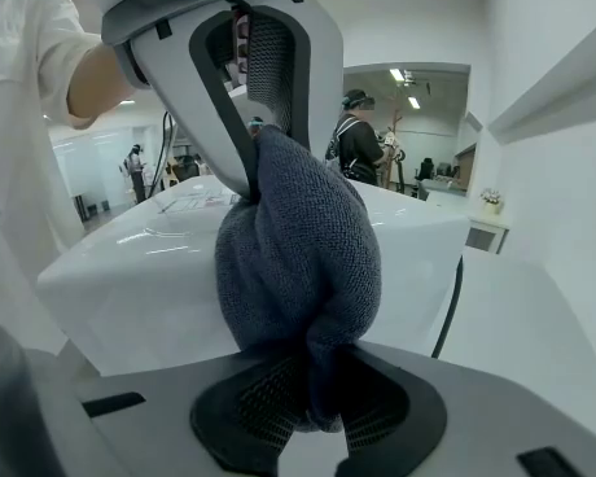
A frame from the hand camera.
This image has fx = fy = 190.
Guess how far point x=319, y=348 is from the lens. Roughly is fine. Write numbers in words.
Eight centimetres
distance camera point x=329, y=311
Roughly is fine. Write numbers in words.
Eight centimetres
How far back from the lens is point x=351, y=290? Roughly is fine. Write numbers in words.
Eight centimetres
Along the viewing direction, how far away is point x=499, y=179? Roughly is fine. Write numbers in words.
One hundred twelve centimetres
